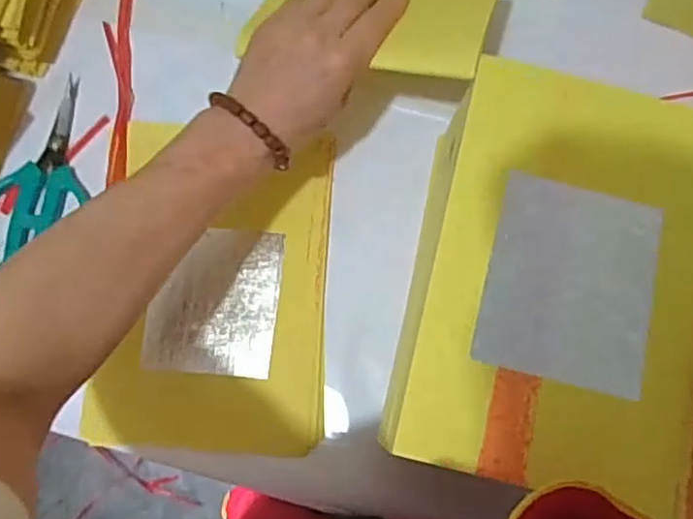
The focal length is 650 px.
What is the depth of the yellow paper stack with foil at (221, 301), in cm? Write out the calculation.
Opposite edges: (307, 149), (307, 453)
Physical size: about 21.6 cm
Apparent size = 453 - 149 = 304 px
Depth = focal length * physical size / apparent size = 650 * 21.6 / 304 = 46.2 cm
